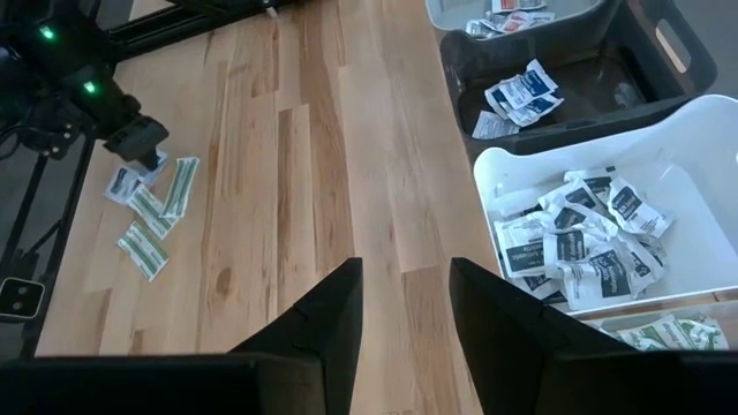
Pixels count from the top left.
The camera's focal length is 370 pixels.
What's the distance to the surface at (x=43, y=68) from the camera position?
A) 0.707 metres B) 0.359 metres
B)
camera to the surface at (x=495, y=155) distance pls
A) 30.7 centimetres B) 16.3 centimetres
A)
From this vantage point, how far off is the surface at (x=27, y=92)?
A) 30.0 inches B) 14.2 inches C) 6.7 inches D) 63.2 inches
B)
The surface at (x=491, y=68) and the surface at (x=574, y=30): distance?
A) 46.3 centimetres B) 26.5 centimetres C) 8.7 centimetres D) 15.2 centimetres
C)
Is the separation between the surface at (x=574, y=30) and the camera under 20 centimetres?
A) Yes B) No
B)
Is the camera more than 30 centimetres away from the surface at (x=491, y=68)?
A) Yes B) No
A)
